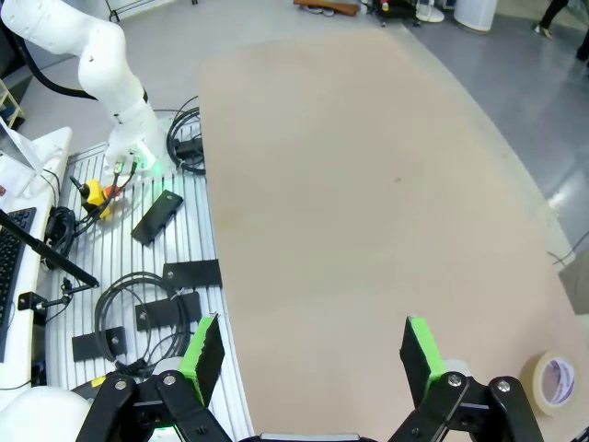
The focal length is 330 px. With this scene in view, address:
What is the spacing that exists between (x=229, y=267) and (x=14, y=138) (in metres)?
0.64

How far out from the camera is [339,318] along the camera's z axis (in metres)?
0.50

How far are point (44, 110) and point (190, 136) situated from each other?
2615mm

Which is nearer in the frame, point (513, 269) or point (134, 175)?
point (513, 269)

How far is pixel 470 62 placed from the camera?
2.13 m

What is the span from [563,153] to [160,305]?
94.47 inches

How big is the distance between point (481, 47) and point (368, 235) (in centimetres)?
272.9

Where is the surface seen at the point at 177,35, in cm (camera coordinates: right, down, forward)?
(-107.6, -174.4, 254.7)

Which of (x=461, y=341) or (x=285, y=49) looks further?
(x=285, y=49)

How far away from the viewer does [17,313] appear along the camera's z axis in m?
0.59

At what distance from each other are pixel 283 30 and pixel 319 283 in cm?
253.5

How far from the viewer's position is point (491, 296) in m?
0.49

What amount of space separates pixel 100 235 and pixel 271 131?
0.52 metres

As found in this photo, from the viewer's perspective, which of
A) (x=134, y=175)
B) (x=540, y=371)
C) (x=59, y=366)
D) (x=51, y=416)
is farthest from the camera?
(x=134, y=175)

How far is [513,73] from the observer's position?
207.1cm

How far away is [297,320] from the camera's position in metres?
0.50

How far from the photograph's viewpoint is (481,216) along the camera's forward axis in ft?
1.85

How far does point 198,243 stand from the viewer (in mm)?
744

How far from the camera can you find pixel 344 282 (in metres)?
0.53

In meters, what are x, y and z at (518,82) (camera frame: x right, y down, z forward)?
(1.741, -1.136, 2.018)

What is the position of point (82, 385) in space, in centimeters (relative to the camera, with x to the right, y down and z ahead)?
(-45.5, 33.6, 55.2)

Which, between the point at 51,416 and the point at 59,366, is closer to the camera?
the point at 51,416

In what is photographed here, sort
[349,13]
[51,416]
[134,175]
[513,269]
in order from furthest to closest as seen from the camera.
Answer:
[349,13], [134,175], [513,269], [51,416]
